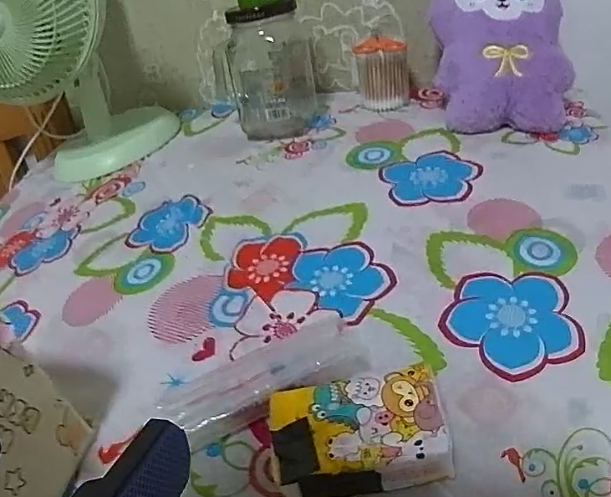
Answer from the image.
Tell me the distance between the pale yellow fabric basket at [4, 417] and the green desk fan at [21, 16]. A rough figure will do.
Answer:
16 in.
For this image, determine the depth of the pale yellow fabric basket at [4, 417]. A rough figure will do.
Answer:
8 in.
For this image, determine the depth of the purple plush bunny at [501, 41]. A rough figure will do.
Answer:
17 in.
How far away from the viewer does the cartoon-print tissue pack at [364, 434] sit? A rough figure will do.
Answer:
8 in.
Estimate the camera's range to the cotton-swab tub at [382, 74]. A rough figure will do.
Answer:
21 in.
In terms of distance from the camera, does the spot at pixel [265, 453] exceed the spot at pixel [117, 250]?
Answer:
No.
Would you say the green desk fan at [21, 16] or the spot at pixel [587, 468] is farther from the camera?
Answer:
The green desk fan at [21, 16].
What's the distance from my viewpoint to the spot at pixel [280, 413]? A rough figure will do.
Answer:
9 in.
